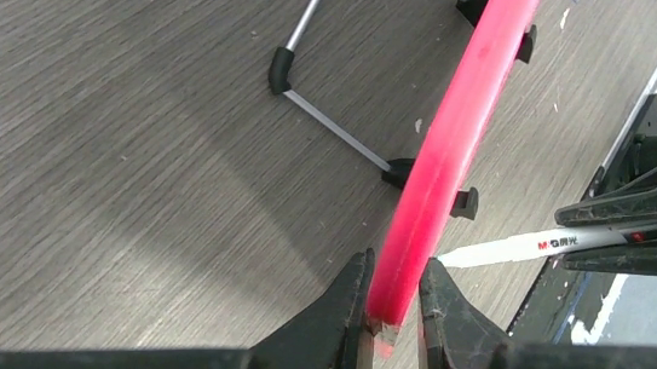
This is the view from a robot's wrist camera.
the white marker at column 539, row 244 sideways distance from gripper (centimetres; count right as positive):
+5.6
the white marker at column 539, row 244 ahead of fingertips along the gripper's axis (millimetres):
36
